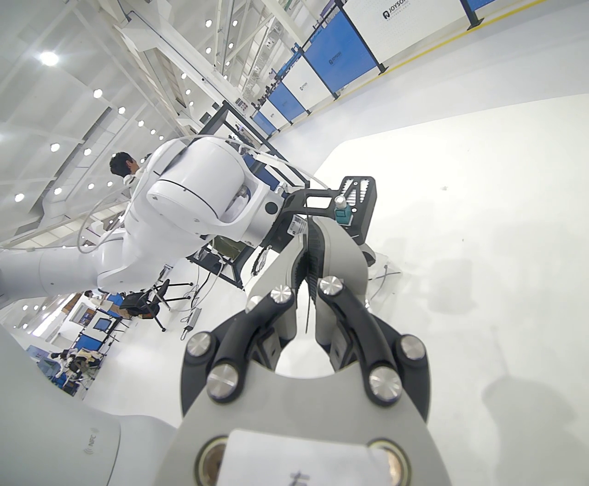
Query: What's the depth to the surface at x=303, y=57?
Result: 3.992 m.
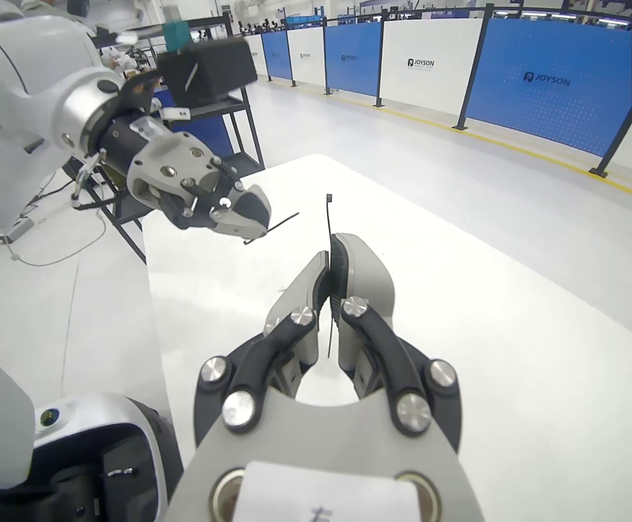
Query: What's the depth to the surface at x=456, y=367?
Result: 0.316 m.
